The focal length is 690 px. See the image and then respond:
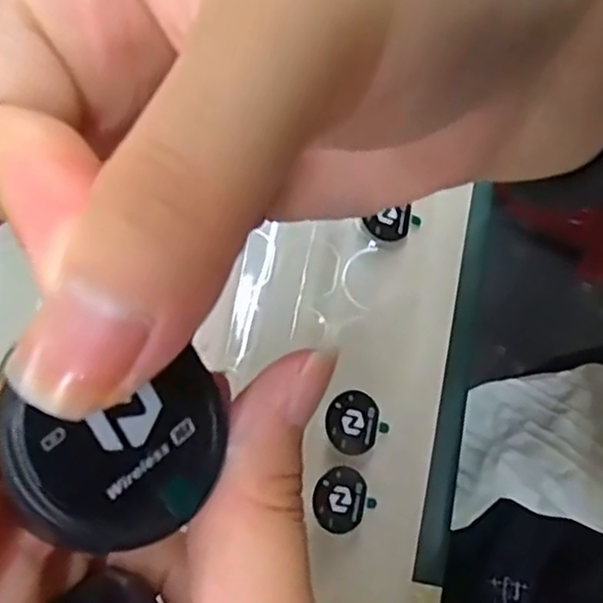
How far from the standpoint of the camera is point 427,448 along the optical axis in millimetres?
271

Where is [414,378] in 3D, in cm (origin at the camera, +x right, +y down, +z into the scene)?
(4.4, 3.1, 27.1)

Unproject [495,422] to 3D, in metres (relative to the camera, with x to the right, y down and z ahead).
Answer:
(0.111, 0.069, 0.392)

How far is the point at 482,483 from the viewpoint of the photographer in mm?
355

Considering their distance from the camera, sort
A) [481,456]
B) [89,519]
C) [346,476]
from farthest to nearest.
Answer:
[481,456]
[346,476]
[89,519]

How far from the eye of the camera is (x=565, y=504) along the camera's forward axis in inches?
12.72

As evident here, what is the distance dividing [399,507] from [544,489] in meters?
0.105

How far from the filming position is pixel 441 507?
272 mm

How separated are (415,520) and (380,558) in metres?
0.020

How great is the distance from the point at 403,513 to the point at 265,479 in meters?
0.186

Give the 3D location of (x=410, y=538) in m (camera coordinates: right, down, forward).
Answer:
(0.042, 0.092, 0.266)

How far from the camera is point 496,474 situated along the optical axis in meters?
0.353

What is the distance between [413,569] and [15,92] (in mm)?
231

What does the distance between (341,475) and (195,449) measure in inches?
6.99

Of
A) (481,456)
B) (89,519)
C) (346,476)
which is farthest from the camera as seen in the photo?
(481,456)

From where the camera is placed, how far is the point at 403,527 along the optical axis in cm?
26.6

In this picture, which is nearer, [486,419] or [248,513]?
[248,513]

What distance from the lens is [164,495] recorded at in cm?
8.6

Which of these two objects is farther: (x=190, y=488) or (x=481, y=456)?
(x=481, y=456)

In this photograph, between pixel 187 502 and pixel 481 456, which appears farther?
pixel 481 456

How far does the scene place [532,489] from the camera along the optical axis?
341 mm

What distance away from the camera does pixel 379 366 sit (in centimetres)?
27.0

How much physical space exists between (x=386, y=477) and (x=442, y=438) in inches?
1.11
